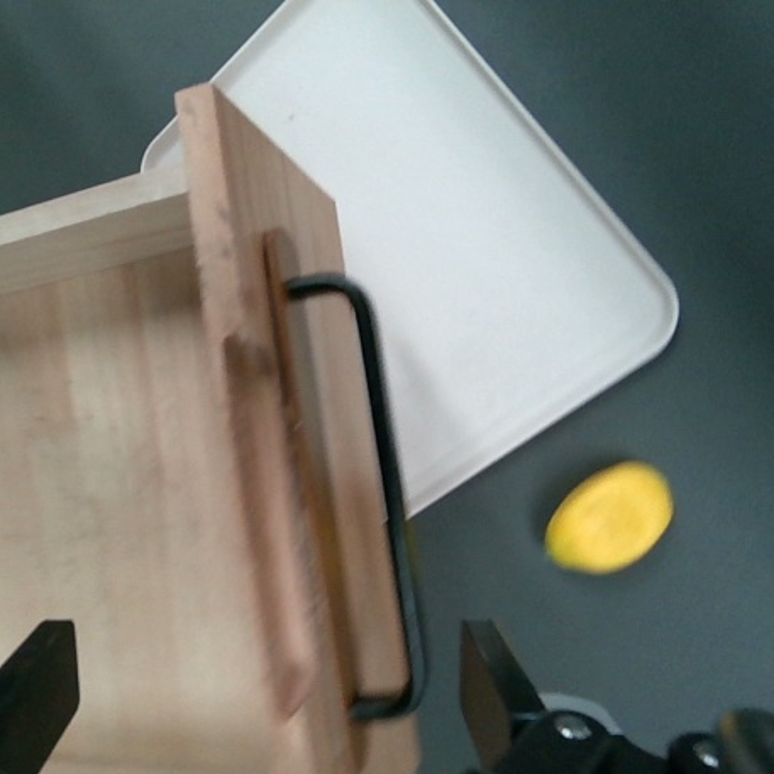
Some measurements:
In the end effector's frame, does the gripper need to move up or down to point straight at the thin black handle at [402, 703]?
Down
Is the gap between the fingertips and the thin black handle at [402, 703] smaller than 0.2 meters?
Yes
